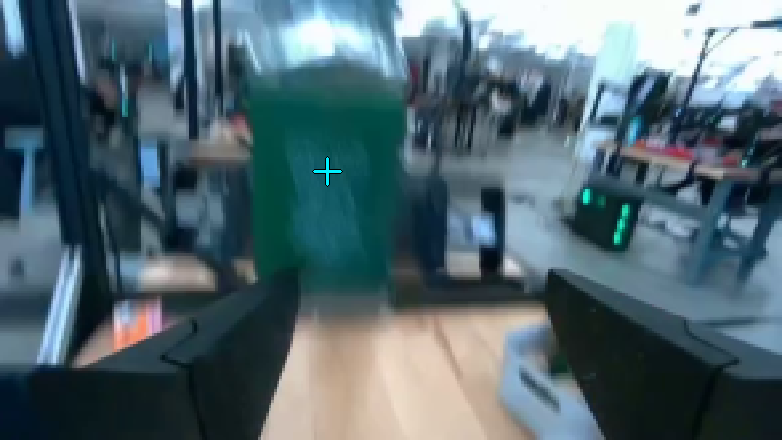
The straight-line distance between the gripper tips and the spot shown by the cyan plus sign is 4.2 cm.
